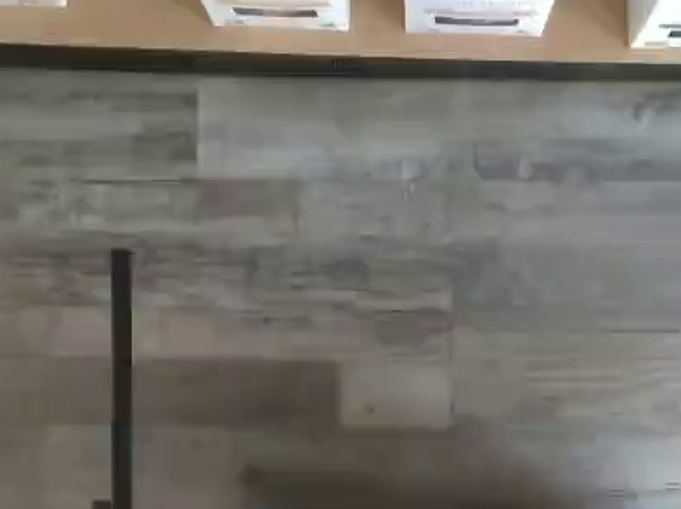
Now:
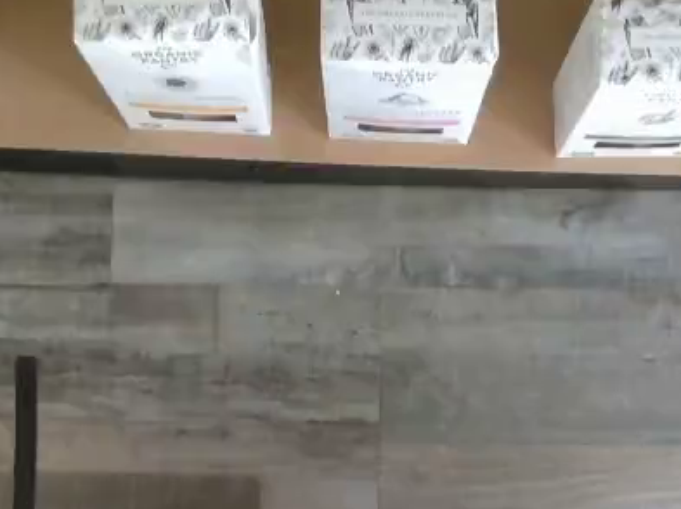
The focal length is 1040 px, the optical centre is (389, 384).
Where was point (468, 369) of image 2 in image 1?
[539, 260]
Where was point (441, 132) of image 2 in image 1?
[515, 24]
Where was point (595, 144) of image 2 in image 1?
[669, 34]
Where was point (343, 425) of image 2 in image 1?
[418, 313]
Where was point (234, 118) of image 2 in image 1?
[314, 13]
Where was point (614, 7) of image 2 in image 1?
out of view
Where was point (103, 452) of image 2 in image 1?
[193, 339]
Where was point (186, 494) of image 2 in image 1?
[271, 378]
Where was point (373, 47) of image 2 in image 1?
out of view
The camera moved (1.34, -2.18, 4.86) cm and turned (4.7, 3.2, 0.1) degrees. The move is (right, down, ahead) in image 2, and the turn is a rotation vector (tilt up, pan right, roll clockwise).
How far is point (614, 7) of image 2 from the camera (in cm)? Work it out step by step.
Match in image 1: out of view, so can't triangulate
Estimated depth ≈ 72.1 cm
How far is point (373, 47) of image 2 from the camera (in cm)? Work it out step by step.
Match in image 1: out of view, so can't triangulate
Estimated depth ≈ 71.7 cm
